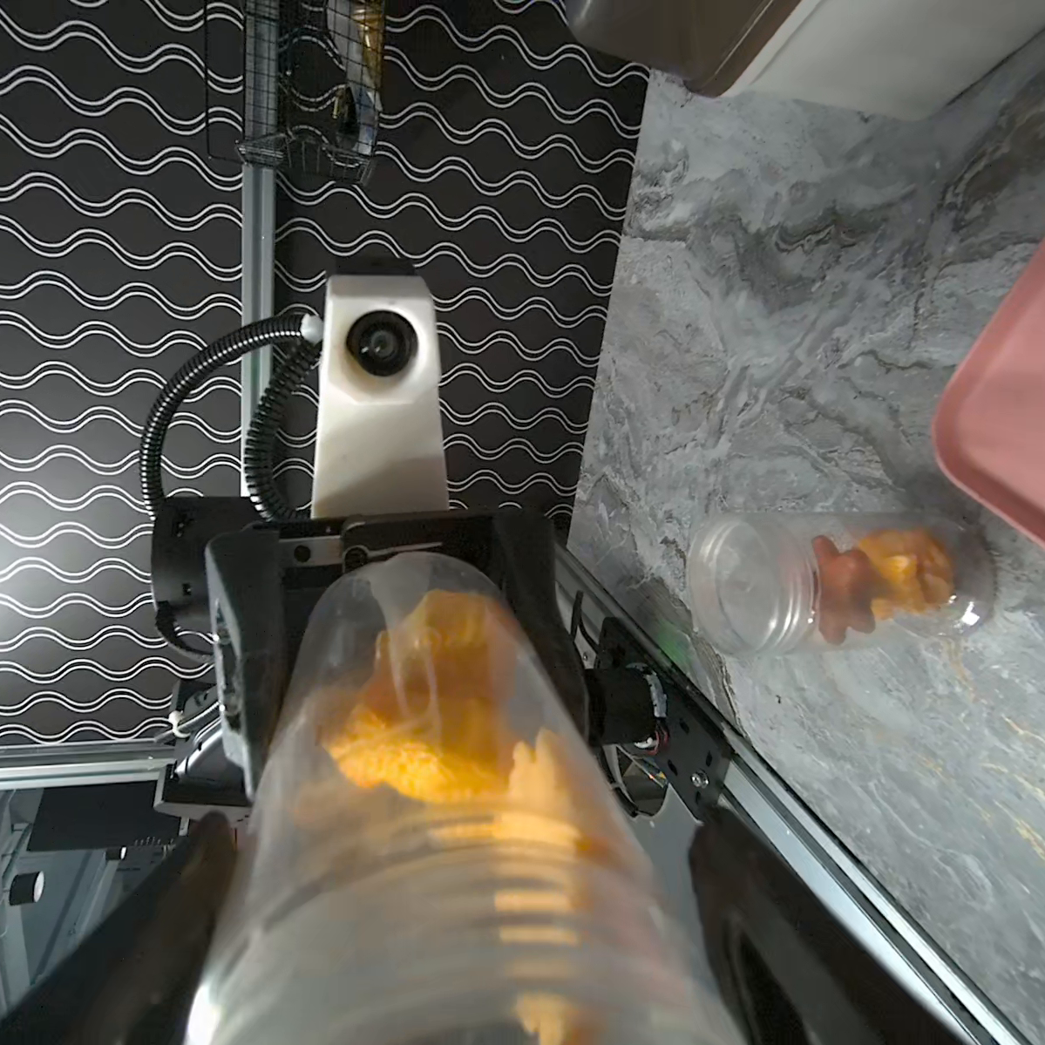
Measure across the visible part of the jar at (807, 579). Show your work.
True size ≈ 14.5 cm
Opposite edges: (688, 587), (992, 569)
Size in pixels = √((992 - 688)² + (587 - 569)²) = 305 px
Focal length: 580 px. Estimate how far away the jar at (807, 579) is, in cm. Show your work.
Depth = focal length · true size / size in pixels = 580 · 14.5 / 305 = 27.6 cm
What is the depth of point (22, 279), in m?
0.571
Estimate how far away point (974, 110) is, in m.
0.299
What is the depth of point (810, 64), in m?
0.274
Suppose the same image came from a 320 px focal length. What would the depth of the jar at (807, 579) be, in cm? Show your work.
Depth = focal length · true size / size in pixels = 320 · 14.5 / 305 = 15.2 cm
